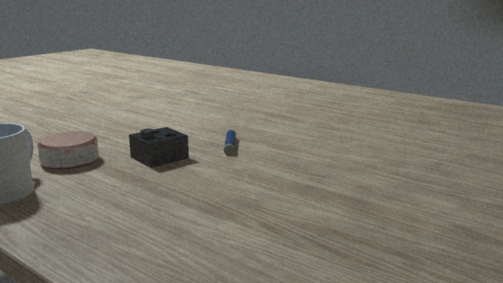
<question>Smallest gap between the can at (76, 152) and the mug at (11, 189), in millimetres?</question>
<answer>19</answer>
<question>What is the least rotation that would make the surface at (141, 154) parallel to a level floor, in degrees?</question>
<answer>90</answer>
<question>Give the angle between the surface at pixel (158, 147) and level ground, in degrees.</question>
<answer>90</answer>
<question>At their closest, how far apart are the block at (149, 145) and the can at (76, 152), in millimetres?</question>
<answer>47</answer>
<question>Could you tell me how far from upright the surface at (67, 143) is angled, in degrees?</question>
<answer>88</answer>
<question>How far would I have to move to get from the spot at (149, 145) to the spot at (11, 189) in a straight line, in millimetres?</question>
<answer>191</answer>
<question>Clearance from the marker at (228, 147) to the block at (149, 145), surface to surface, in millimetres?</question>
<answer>54</answer>
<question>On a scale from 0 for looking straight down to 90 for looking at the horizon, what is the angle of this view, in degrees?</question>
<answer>72</answer>
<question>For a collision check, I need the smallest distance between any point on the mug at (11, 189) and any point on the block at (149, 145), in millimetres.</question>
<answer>136</answer>
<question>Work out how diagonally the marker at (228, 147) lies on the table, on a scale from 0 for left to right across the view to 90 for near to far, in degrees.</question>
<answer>90</answer>
